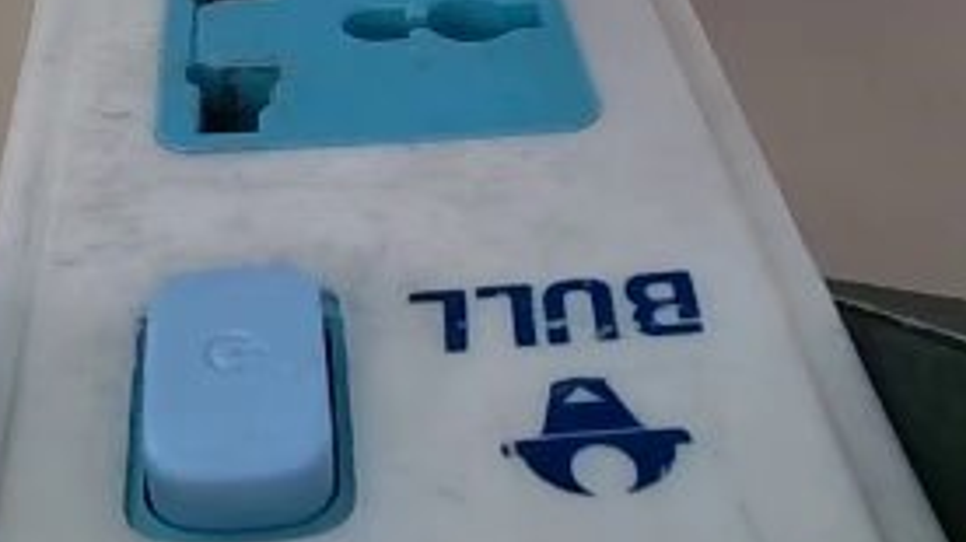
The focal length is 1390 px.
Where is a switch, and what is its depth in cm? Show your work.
Position in the image: (239, 414)
Opposite edges: (143, 408), (331, 394)
Size in the image = √((331 − 143)² + (408 − 394)²) = 189 px
Real size ≈ 1.0 cm
Distance from the camera = focal length × real size ÷ size in the image = 1390 × 1.0 ÷ 189 = 7.4 cm
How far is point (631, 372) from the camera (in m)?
0.079
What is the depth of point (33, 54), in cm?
11.0
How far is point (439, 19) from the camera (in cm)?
11.4
